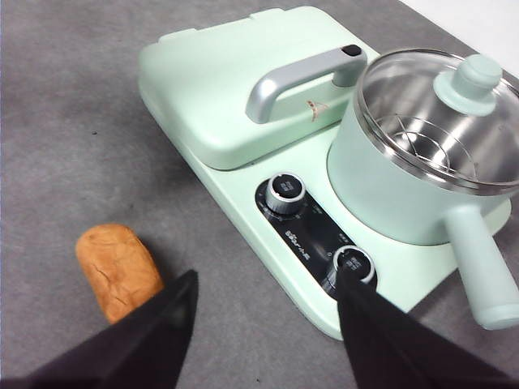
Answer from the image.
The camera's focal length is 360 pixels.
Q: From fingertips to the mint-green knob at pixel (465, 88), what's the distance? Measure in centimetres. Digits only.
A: 23.2
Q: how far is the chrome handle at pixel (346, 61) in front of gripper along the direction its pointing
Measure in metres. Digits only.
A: 0.268
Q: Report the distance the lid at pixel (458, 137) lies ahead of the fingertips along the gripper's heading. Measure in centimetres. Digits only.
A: 22.8
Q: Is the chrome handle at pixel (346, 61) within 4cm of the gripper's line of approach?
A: No
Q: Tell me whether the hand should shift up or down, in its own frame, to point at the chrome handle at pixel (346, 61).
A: up
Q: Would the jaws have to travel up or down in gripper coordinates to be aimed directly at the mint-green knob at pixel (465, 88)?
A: up
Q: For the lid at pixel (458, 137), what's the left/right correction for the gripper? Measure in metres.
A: right by 0.176
